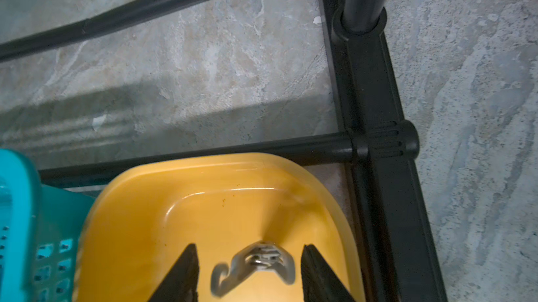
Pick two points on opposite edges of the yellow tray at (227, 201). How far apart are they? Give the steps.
Physical size ≈ 16.0 cm
Opposite edges: (80, 242), (354, 241)
Size in the image = √((354 - 80)² + (242 - 241)²) = 274 px
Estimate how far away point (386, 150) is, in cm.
13.6
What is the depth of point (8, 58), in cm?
30.8
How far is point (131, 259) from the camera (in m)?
0.17
